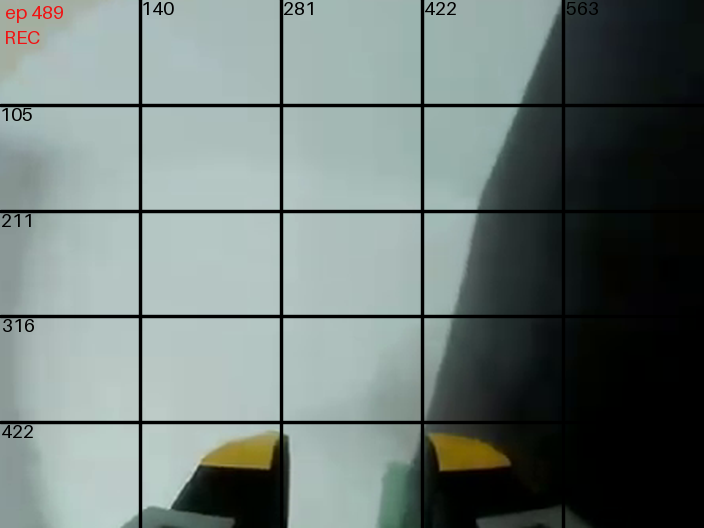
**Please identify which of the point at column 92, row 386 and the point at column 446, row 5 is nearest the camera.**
the point at column 446, row 5

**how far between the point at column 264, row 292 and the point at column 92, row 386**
27.0 in

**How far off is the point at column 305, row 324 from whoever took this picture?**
24.9 in

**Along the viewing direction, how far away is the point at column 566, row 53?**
5.2 in

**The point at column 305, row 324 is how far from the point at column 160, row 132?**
18.8 in

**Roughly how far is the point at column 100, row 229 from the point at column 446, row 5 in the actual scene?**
39.0 in

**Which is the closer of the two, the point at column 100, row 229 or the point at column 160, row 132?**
the point at column 160, row 132

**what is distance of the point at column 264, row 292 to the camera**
25.8 in

